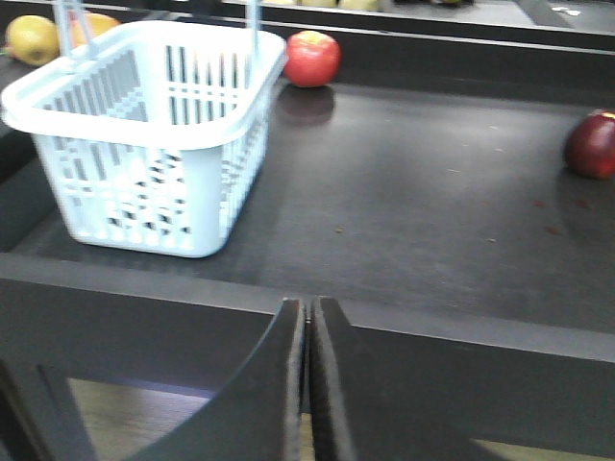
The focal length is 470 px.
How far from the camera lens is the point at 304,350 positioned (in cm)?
9.8

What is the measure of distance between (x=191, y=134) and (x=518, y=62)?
0.749 meters

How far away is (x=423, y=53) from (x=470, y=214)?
1.537 feet

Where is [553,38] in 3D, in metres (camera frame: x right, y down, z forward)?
(0.498, -0.353, 0.951)

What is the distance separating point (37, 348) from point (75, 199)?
0.431 feet

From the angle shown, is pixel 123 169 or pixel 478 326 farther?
pixel 123 169

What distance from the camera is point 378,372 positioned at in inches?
3.24

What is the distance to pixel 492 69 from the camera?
0.900 metres

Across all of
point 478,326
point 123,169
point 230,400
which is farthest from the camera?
point 123,169

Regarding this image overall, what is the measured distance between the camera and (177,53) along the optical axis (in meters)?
0.595

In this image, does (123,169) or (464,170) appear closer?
(123,169)

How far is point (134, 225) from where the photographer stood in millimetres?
438

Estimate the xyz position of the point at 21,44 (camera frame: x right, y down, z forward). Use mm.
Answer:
(-485, -295, 826)

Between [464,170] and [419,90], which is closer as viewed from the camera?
[464,170]

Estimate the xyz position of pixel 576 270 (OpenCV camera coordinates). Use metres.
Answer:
(0.271, 0.055, 0.476)

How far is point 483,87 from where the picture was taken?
34.89 inches

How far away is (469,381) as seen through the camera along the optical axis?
33.1cm

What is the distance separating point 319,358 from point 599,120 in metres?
0.628

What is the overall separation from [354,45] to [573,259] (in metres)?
0.587

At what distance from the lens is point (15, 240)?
47.7cm

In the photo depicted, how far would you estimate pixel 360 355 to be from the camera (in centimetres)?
8.9

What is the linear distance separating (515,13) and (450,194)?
1.033m

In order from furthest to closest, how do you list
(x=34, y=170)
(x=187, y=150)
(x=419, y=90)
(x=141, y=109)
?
(x=419, y=90)
(x=141, y=109)
(x=34, y=170)
(x=187, y=150)
